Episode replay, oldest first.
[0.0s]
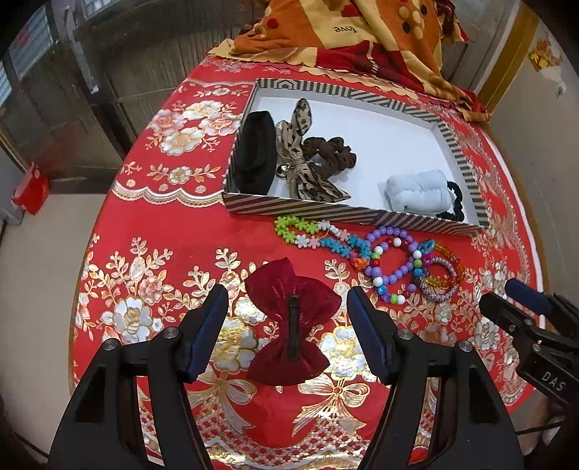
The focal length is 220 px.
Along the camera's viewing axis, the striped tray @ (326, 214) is 8.2 inches out.
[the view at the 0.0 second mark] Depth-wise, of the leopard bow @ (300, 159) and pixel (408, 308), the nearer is pixel (408, 308).
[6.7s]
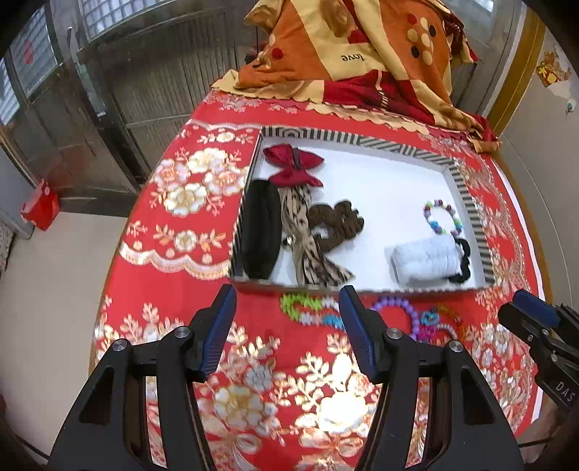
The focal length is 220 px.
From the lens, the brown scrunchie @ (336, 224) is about 9.3 inches away.
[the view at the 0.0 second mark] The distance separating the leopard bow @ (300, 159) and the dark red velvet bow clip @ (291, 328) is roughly 6.6 inches.
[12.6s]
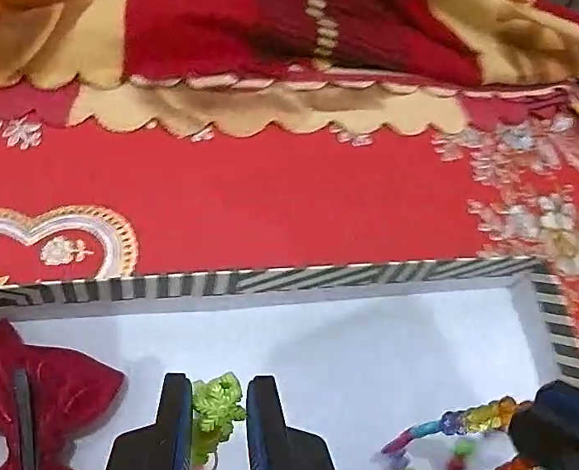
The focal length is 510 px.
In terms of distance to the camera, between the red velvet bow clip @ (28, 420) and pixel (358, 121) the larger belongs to pixel (358, 121).
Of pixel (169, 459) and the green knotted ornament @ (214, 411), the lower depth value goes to pixel (169, 459).
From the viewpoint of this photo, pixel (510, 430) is 5.6 inches away.
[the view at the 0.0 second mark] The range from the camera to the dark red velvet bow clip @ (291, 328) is 6.6 inches.
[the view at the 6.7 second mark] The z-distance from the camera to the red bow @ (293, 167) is 10.6 inches.
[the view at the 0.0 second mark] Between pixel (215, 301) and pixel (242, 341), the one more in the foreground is pixel (215, 301).
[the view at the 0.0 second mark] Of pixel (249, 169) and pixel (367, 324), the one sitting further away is pixel (249, 169).
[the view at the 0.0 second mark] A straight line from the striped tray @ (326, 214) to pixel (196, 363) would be 6.8 inches long.
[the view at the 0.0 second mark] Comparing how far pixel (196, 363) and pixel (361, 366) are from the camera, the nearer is pixel (196, 363).
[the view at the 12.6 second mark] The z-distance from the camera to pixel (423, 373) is 10.0 inches.
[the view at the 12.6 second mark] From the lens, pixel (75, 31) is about 11.4 inches away.
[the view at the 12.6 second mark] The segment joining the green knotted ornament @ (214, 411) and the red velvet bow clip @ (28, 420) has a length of 4.0 inches.
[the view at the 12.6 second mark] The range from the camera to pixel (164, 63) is 12.2 inches.
